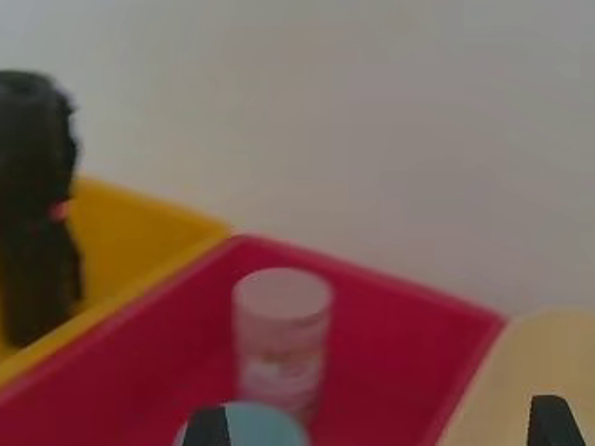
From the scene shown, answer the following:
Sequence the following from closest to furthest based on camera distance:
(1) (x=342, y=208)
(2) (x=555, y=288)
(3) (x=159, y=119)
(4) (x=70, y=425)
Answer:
1. (4) (x=70, y=425)
2. (2) (x=555, y=288)
3. (1) (x=342, y=208)
4. (3) (x=159, y=119)

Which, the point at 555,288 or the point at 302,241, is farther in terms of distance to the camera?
the point at 302,241

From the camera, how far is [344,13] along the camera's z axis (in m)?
0.48

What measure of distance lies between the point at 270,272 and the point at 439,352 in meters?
0.11

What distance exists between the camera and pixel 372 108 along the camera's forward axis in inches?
19.33

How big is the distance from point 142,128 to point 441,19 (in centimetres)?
26.4

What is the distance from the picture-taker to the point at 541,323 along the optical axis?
390 millimetres

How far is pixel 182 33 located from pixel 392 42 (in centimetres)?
16.5

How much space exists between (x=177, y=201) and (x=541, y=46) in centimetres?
31.5

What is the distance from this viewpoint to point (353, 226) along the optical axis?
1.739 feet

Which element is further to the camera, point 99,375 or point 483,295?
point 483,295

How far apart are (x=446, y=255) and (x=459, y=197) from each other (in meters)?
0.04

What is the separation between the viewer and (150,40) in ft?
1.84

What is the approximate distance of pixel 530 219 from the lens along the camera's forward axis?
46.2cm

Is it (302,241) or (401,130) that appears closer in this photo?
(401,130)

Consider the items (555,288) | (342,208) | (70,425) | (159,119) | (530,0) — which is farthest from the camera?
(159,119)

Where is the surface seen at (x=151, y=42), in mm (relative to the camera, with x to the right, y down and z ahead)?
(-109, -136, 561)

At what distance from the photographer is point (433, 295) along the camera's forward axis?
1.352ft

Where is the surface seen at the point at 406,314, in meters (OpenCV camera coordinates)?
(0.064, 0.053, 0.414)

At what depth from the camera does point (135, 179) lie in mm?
616

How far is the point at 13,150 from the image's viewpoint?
38.5 centimetres

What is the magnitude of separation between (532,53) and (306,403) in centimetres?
24.5

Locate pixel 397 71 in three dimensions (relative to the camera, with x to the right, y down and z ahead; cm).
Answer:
(6.6, -9.9, 47.4)
